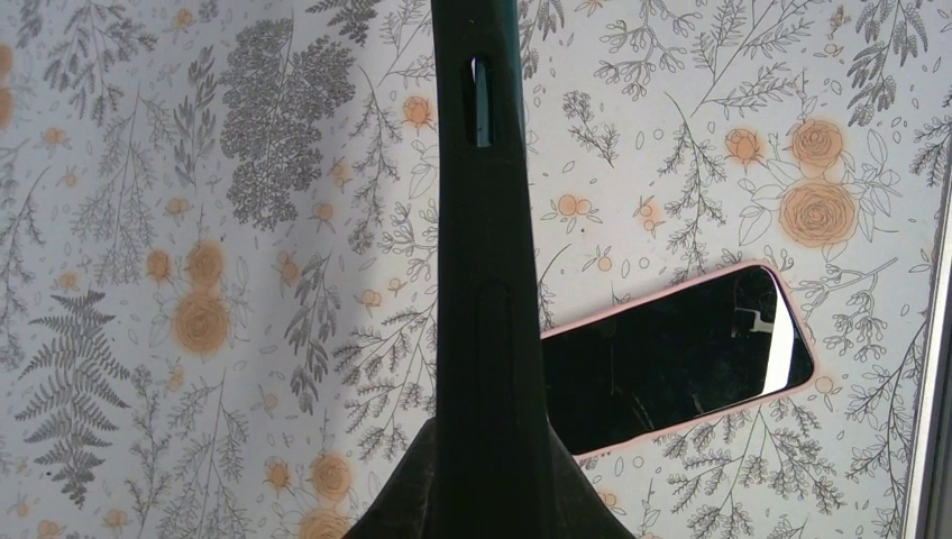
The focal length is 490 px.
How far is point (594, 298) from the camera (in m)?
0.294
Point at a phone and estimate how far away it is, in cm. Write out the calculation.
Location: (674, 354)
Edge pixels: (651, 296), (693, 420)
Span in pixels = √((693 - 651)² + (420 - 296)²) = 131 px
True span ≈ 7.2 cm
Distance from the camera = focal length × true span / span in pixels = 490 × 7.2 / 131 = 26.9 cm
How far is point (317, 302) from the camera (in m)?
0.327
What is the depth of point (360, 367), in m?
0.318
